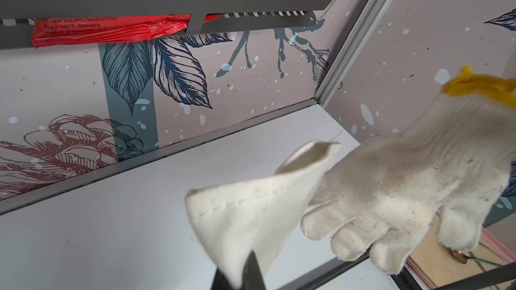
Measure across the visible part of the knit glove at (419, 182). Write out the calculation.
Actual size: about 14.1 cm
Edge pixels: (369, 253), (496, 77)
Apparent size = sqrt((496 - 369)^2 + (253 - 77)^2) = 217 px
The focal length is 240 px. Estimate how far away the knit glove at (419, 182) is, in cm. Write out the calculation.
Distance = focal length * actual size / apparent size = 240 * 14.1 / 217 = 15.6 cm
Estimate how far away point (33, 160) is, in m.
0.404
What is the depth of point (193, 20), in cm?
21.7
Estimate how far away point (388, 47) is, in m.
0.646
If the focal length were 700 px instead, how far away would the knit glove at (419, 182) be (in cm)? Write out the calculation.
Distance = focal length * actual size / apparent size = 700 * 14.1 / 217 = 45.5 cm
